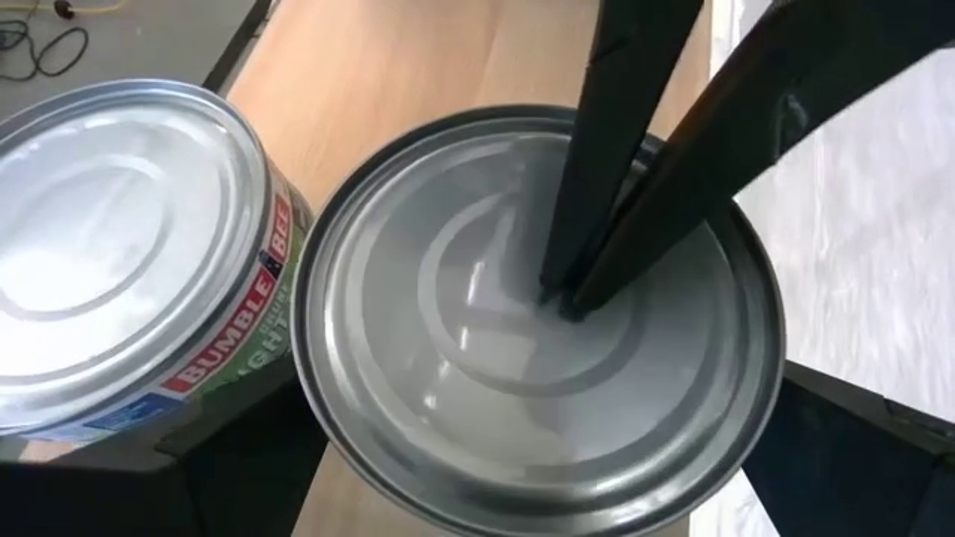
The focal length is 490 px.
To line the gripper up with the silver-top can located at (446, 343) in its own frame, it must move 1.3 cm up.
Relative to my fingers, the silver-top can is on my left.
